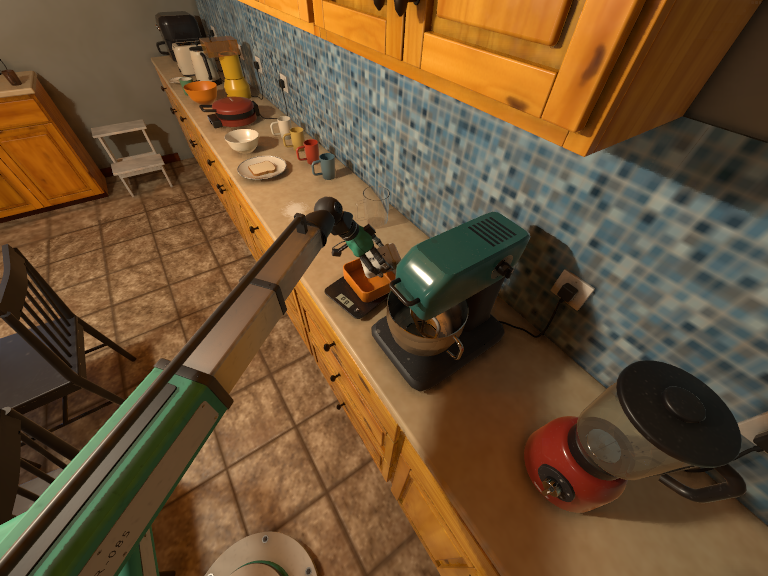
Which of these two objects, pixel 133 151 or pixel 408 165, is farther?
pixel 133 151

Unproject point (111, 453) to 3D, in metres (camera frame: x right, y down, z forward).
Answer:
(-0.331, 0.201, 0.382)

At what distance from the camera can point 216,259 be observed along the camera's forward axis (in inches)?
95.11

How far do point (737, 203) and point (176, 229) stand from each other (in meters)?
3.162

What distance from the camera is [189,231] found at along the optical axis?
262.5cm

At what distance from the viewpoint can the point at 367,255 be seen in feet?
3.241

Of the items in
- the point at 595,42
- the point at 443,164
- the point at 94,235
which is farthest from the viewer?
the point at 94,235

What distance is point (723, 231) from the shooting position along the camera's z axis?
53.0 centimetres

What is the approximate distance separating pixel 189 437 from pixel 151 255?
2.543 metres

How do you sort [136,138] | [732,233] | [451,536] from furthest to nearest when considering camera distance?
[136,138] > [451,536] > [732,233]

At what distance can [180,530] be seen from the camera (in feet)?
4.367

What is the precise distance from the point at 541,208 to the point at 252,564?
1.554 metres

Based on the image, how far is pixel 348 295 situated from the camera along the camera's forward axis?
1.010 m

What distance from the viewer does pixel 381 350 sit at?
90.1 centimetres

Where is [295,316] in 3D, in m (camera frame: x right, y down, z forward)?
(-0.477, 0.154, 1.696)

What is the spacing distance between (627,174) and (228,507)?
72.24 inches

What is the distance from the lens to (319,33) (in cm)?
79.9

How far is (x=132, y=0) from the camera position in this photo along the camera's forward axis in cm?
252.3

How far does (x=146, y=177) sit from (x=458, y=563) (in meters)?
3.933

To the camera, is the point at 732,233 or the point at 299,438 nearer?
the point at 732,233

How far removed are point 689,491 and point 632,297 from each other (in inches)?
14.66

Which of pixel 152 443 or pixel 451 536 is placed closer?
pixel 152 443

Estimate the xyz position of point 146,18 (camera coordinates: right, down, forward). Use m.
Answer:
(-1.983, -2.250, 2.625)
